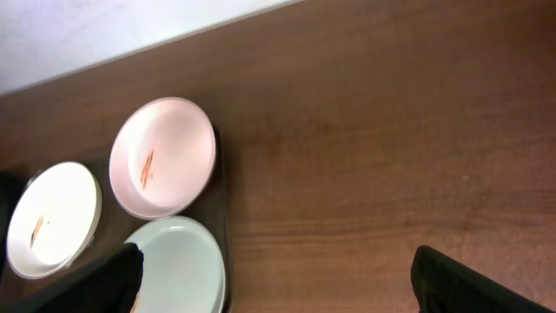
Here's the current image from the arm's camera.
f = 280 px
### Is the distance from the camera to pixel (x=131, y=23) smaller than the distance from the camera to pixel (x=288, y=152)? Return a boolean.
False

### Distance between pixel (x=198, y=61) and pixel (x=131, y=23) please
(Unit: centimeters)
15.0 centimetres

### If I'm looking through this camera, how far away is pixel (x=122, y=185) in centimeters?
44.1 centimetres

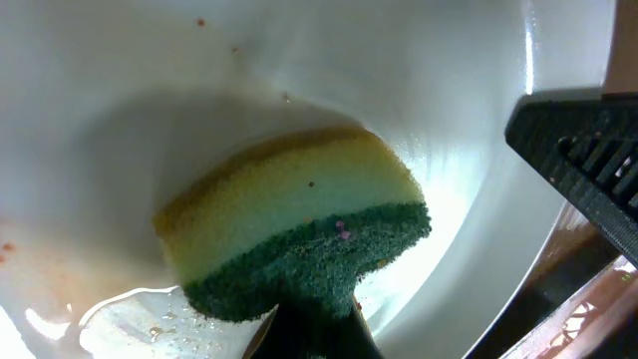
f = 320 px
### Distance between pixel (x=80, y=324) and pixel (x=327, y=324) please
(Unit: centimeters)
5.9 centimetres

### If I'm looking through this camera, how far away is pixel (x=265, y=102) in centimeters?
7.2 centimetres

